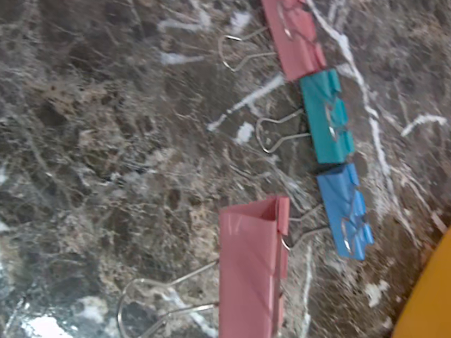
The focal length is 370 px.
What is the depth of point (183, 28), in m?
0.20
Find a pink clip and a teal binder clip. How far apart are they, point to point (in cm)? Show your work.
Pink clip: pixel (292, 26), depth ≈ 20.2 cm
Teal binder clip: pixel (321, 87), depth ≈ 20.8 cm
Difference in the image plane ≈ 3.5 cm
Depth difference = 20.8 - 20.2 = 0.6 cm
Straight-line distance = sqrt(difference in the image plane^2 + depth difference^2) = sqrt(3.5^2 + 0.6^2) = 3.6 cm
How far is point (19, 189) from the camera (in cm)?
17.3
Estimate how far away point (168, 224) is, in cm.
19.7
